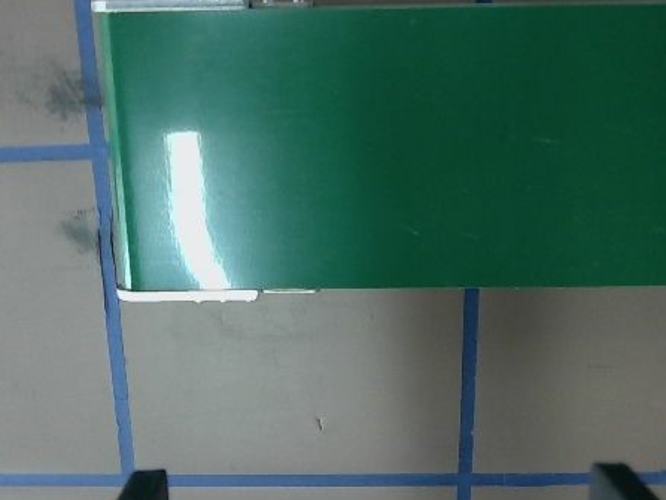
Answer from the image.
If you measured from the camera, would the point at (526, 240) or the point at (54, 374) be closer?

The point at (526, 240)

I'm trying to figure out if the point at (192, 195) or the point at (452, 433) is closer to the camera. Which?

The point at (192, 195)

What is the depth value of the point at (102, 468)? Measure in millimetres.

About 498 mm

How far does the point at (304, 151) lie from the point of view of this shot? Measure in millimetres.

About 367 mm

